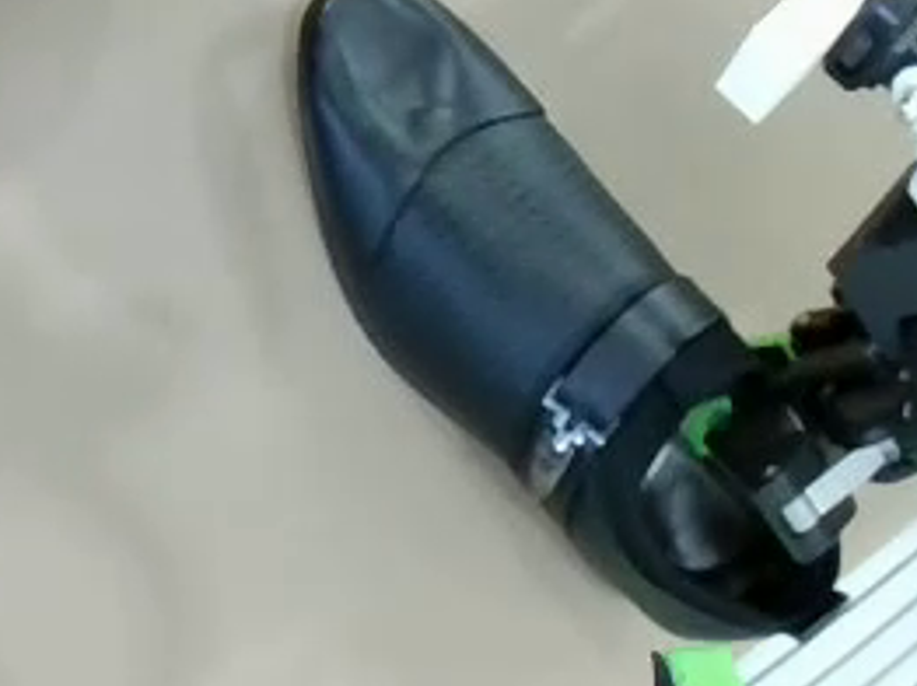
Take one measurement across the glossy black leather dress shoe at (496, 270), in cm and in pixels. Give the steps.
Physical size ≈ 26.0 cm
Edge pixels: (302, 46), (806, 628)
Size in pixels = √((806 − 302)² + (628 − 46)²) = 770 px
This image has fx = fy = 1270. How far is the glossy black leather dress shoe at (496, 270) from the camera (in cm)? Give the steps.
Distance = focal length × physical size ÷ size in pixels = 1270 × 26.0 ÷ 770 = 42.9 cm
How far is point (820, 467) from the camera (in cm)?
31.9
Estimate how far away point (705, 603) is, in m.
0.41
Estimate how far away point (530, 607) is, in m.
0.48
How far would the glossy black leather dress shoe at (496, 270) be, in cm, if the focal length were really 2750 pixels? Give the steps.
Distance = focal length × physical size ÷ size in pixels = 2750 × 26.0 ÷ 770 = 92.9 cm
